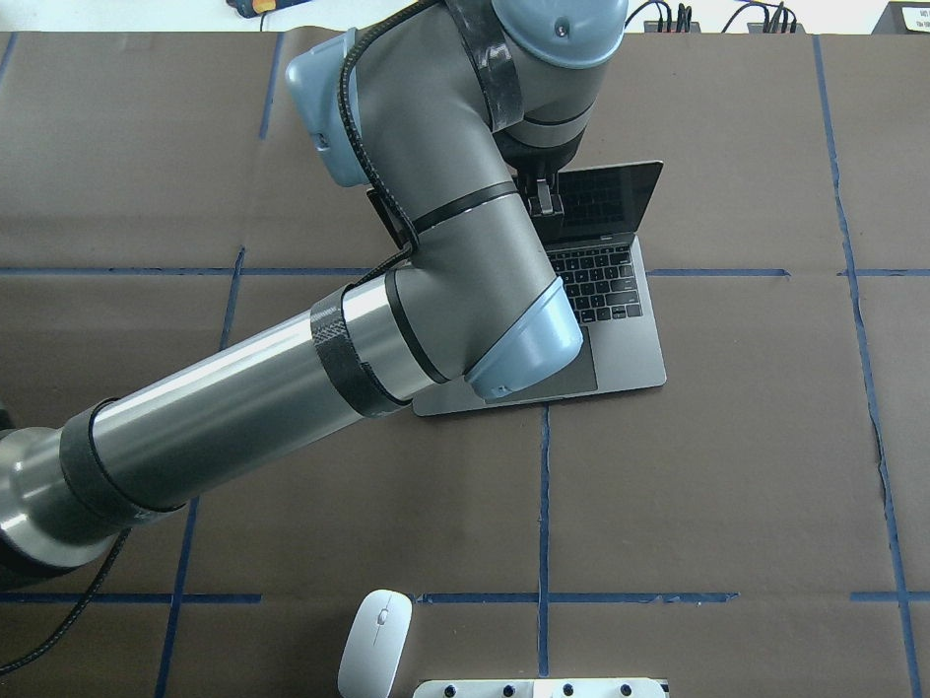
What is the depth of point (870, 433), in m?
0.823
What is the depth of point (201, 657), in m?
0.732
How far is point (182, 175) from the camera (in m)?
0.940
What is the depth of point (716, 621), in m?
0.750
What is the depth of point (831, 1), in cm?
120.5
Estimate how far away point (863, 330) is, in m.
0.867
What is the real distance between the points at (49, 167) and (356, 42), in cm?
83.0
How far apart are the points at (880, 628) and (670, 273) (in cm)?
47.5
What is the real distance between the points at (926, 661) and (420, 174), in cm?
72.8
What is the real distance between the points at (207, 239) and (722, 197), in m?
0.690
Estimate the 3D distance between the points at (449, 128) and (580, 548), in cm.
53.2
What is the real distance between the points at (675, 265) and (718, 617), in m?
0.430
